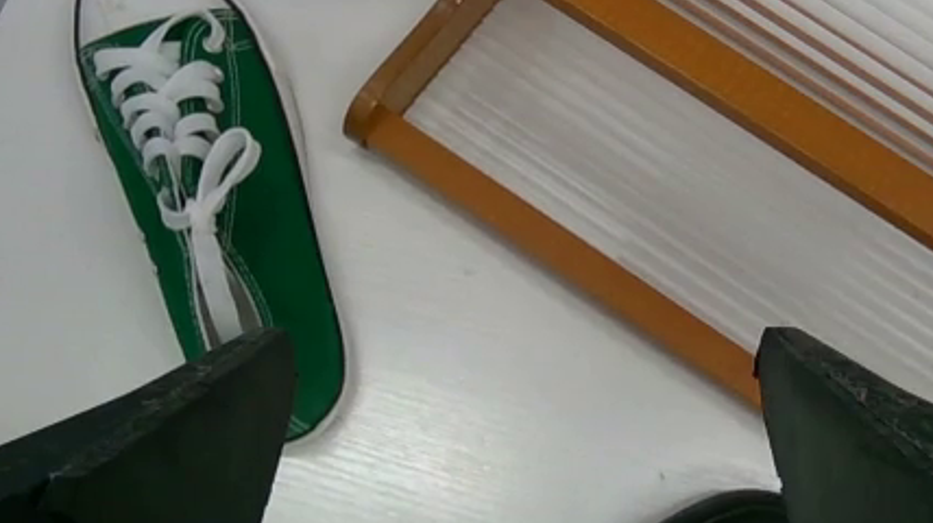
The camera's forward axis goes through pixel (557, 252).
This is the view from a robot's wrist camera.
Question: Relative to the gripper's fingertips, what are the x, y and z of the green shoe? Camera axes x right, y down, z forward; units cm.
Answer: (-15.6, -8.0, 22.6)

